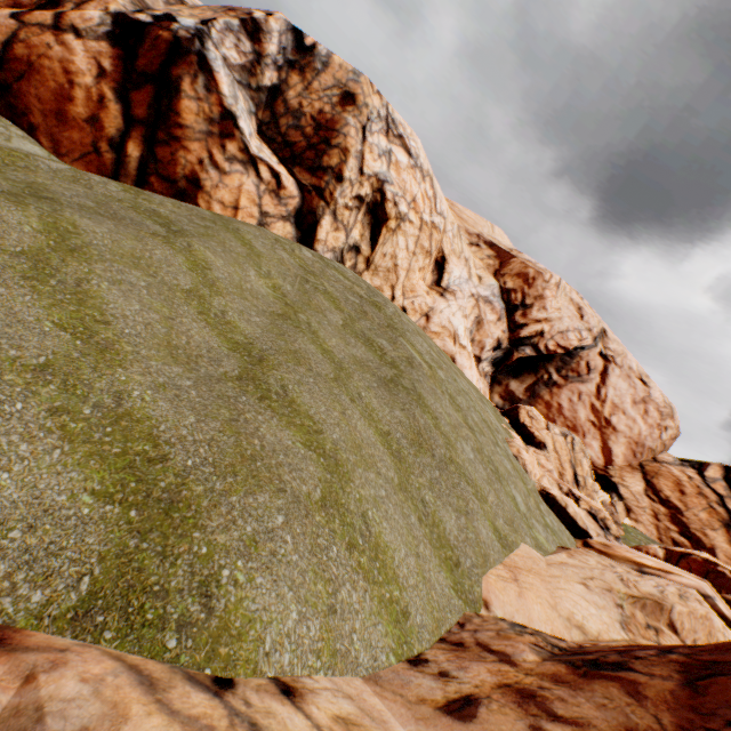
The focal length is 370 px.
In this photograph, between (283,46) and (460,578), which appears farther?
(283,46)

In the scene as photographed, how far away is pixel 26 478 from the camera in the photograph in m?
3.71

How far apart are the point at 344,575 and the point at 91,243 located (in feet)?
27.7

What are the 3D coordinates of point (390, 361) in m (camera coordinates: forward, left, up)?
(13.72, -0.92, 0.15)

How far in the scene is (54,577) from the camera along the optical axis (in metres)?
3.23

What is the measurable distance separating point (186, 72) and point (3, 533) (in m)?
21.6

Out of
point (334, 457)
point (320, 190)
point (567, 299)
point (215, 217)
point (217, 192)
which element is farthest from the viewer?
point (567, 299)

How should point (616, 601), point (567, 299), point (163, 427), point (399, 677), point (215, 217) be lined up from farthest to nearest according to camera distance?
point (567, 299)
point (215, 217)
point (616, 601)
point (163, 427)
point (399, 677)

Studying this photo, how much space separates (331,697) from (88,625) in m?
2.28

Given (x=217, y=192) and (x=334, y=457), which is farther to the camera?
(x=217, y=192)

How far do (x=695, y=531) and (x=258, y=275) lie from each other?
4107cm

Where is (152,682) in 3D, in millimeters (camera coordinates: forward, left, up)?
(2633, 1534, -2283)

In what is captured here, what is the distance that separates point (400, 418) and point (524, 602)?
5.23 meters

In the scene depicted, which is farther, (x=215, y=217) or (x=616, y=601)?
(x=215, y=217)

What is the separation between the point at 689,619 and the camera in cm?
909

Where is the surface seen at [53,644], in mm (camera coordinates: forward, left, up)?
(2723, 2327, -2080)

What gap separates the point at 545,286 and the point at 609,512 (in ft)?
68.0

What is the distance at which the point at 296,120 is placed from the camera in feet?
68.3

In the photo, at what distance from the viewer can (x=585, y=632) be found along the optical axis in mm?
8172

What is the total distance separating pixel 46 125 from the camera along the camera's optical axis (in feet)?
58.1

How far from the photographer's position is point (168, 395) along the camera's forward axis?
5.82m

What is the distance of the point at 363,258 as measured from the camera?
23625 millimetres

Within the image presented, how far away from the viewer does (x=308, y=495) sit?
5637 mm
